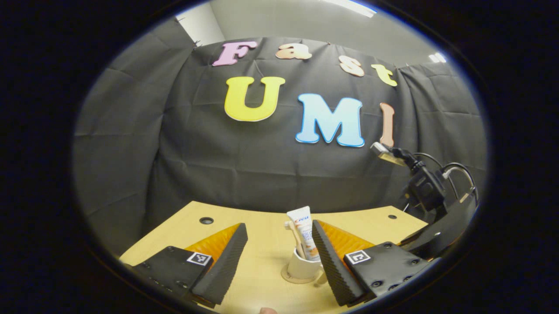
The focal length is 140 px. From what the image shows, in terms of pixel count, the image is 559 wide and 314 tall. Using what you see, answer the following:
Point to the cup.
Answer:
(301, 268)

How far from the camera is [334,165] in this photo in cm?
75.7

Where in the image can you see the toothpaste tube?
[304, 230]

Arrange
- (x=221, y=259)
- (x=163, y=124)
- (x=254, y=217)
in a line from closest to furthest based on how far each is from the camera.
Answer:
(x=221, y=259) → (x=254, y=217) → (x=163, y=124)

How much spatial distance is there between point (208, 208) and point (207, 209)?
23 mm

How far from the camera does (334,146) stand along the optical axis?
2.491 ft

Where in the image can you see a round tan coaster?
(286,276)

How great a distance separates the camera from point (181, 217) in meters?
0.424

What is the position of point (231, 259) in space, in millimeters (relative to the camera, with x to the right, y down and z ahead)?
(-38, 88, 77)

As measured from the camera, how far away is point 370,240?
354 millimetres

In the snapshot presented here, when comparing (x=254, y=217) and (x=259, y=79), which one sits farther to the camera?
(x=259, y=79)

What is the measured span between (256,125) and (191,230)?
2.160ft

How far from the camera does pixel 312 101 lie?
30.14 inches

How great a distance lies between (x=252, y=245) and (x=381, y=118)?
3.676 ft

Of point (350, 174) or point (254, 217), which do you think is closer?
point (254, 217)

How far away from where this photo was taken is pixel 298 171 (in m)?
0.756

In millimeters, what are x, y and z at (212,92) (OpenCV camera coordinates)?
(-425, -488, 710)

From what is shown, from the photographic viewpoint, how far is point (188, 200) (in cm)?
72.4

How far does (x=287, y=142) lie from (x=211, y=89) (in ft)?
2.065

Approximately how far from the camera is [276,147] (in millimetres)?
754
